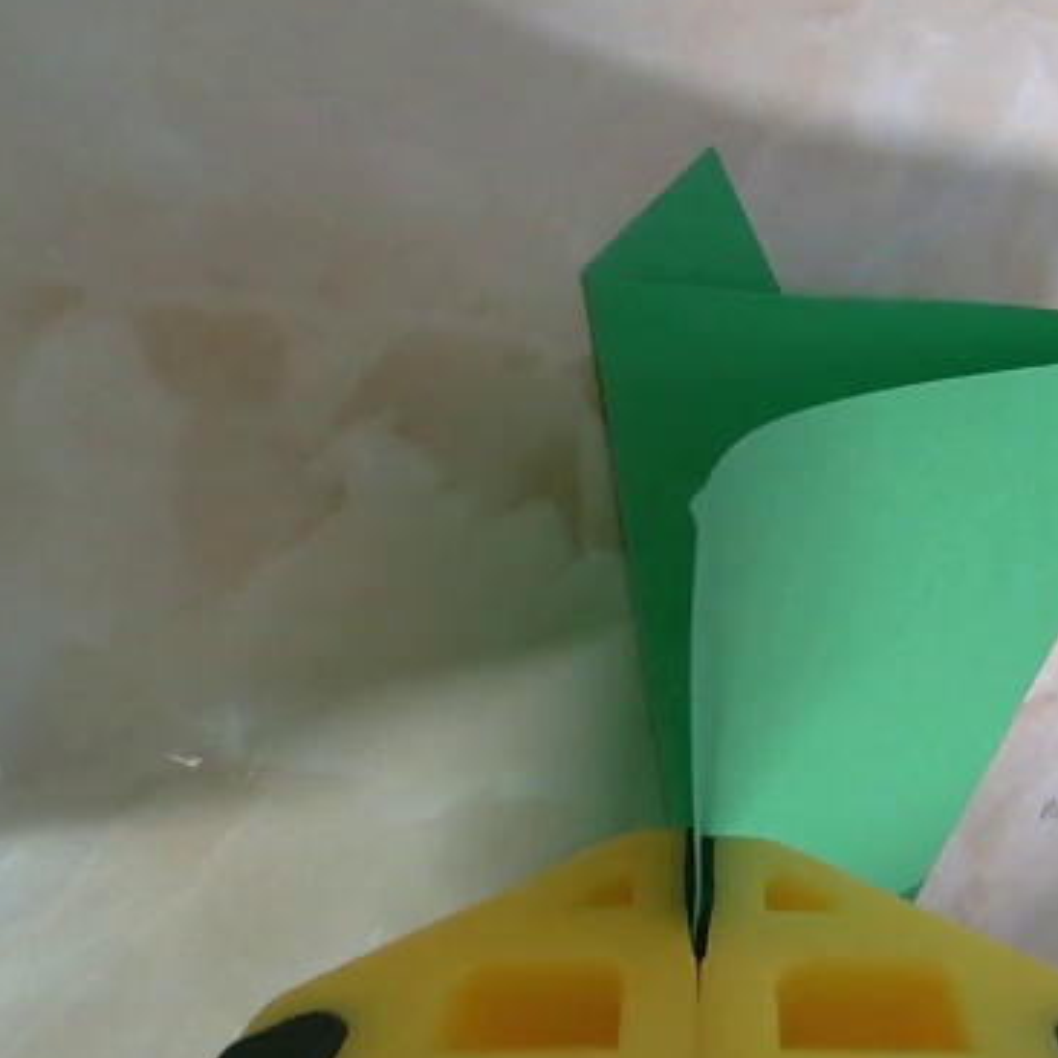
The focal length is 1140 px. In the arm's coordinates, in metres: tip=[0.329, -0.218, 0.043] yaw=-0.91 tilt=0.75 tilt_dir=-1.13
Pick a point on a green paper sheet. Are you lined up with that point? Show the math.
Green paper sheet: at (874, 492)
Where the gripper would land if lowered vertically: (506, 708)
Error right in the picture ≈ 0.034 m
Error up in the picture ≈ 0.018 m
Picture right, in the arm's axes = (cos(yaw), sin(yaw)) = (cos(-0.91), sin(-0.91)) = (0.614, -0.790)
Picture up, in the arm's axes = (-sin(yaw), cos(yaw)) = (0.790, 0.614)
Move = error right * picture right + error up * picture up = 0.034 * (0.614, -0.790) + 0.018 * (0.790, 0.614) = (0.035, -0.016) m
Goal = tip + move = (0.329, -0.218) + (0.035, -0.016) = (0.364, -0.234) m
Distance to move = sqrt(0.035^2 + (-0.016)^2) = 0.038 m
Lined up (within 0.02 m)? 0.038 >= 0.02, so no
